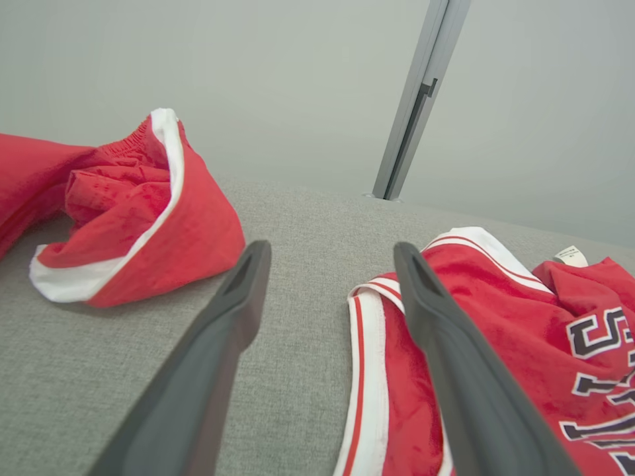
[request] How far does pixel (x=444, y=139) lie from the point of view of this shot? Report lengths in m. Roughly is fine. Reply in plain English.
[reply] The camera sees pixel (x=444, y=139) at a depth of 0.66 m.
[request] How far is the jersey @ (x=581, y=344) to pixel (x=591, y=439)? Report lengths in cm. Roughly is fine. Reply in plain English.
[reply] distance from the jersey @ (x=581, y=344) to pixel (x=591, y=439) is roughly 5 cm
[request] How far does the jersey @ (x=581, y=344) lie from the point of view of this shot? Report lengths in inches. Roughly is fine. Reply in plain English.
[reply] Seen from the camera, the jersey @ (x=581, y=344) lies at a depth of 7 in.
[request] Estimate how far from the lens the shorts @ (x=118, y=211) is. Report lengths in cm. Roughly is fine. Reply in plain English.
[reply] Relative to the camera, the shorts @ (x=118, y=211) sits at a depth of 20 cm.
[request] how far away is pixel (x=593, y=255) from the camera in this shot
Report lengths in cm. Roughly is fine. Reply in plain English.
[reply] The distance between the lens and pixel (x=593, y=255) is 41 cm.
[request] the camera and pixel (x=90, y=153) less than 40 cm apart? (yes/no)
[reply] yes
